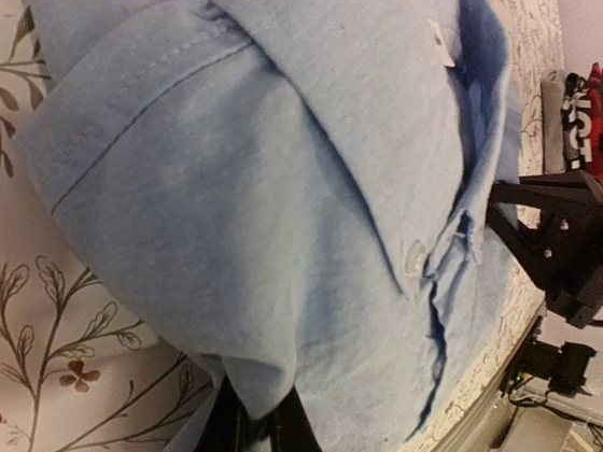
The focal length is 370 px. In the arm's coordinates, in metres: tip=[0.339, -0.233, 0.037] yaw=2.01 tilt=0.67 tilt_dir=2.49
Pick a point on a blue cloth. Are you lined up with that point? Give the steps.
Blue cloth: pixel (256, 147)
Spot straight below the gripper: (205, 337)
Error right in the image ≈ 0.006 m
Error up in the image ≈ 0.064 m
Image right, in the arm's axes = (cos(yaw), sin(yaw)) = (cos(2.01), sin(2.01)) = (-0.425, 0.905)
Image up, in the arm's axes = (-sin(yaw), cos(yaw)) = (-0.905, -0.425)
Move = error right × image right + error up × image up = 0.006 × (-0.425, 0.905) + 0.064 × (-0.905, -0.425) = (-0.060, -0.022) m
Target = tip + move = (0.339, -0.233) + (-0.060, -0.022) = (0.279, -0.255) m
Distance to move = √((-0.060)² + (-0.022)²) = 0.064 m
Lined up (within 0.02 m)? 0.064 ≥ 0.02, so no
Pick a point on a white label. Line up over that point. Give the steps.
White label: pixel (444, 50)
Spot straight below the gripper: (205, 337)
Error right in the image ≈ 0.131 m
Error up in the image ≈ 0.116 m
Image right, in the arm's axes = (cos(yaw), sin(yaw)) = (cos(2.01), sin(2.01)) = (-0.425, 0.905)
Image up, in the arm's axes = (-sin(yaw), cos(yaw)) = (-0.905, -0.425)
Move = error right × image right + error up × image up = 0.131 × (-0.425, 0.905) + 0.116 × (-0.905, -0.425) = (-0.161, 0.069) m
Target = tip + move = (0.339, -0.233) + (-0.161, 0.069) = (0.178, -0.164) m
Distance to move = √((-0.161)² + 0.069²) = 0.175 m
Lined up before moving (within 0.02 m)? 0.175 ≥ 0.02, so no
